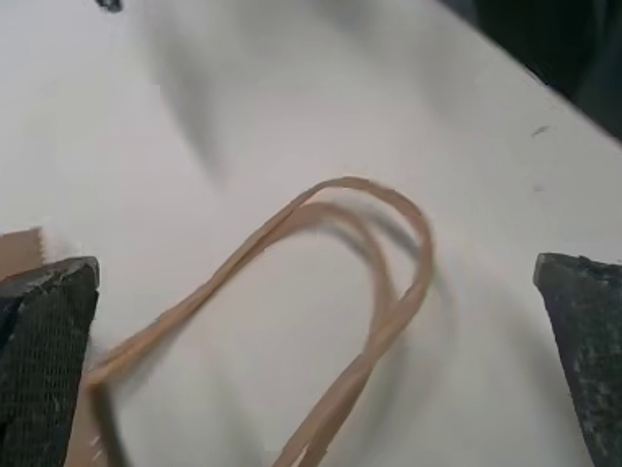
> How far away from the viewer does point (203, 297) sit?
The camera depth at point (203, 297) is 19cm.
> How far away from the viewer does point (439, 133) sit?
The camera depth at point (439, 133) is 18cm.
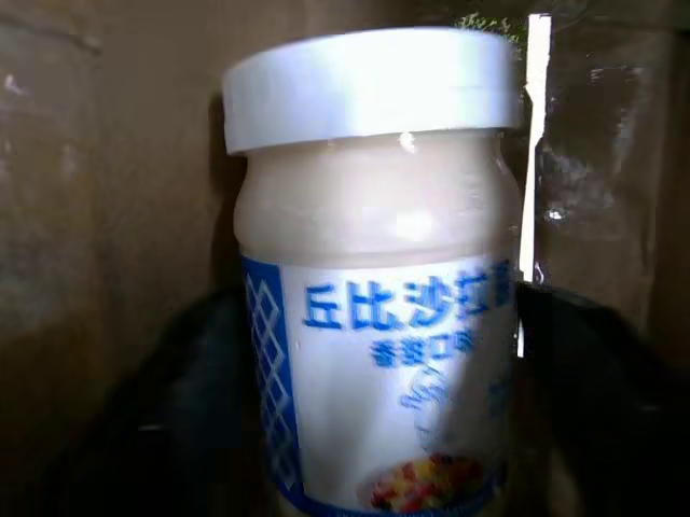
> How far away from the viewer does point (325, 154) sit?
The camera depth at point (325, 154) is 7cm.
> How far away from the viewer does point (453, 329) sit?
The camera depth at point (453, 329) is 7cm.
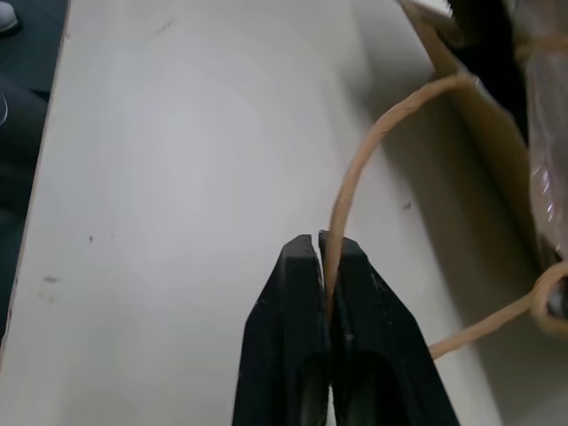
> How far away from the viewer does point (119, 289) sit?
The camera depth at point (119, 289) is 13cm.
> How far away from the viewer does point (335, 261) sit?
The camera depth at point (335, 261) is 8cm.
